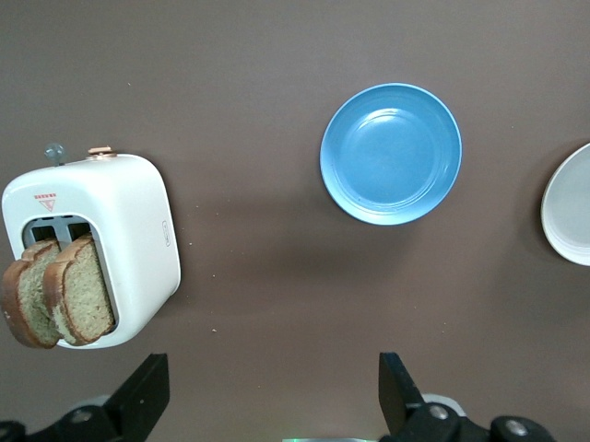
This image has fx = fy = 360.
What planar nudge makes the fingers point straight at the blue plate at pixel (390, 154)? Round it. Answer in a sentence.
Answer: That's 6 inches to the right and 5 inches up.
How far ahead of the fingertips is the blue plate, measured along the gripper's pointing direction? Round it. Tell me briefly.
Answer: 15 inches in the pointing direction.
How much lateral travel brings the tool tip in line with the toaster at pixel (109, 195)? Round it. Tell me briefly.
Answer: 8 inches to the left, roughly.
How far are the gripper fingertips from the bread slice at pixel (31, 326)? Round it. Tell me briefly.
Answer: approx 13 inches
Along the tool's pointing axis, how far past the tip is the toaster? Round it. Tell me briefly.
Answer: Around 9 inches to go.
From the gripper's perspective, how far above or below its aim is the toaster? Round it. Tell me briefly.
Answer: Just 3 inches up.
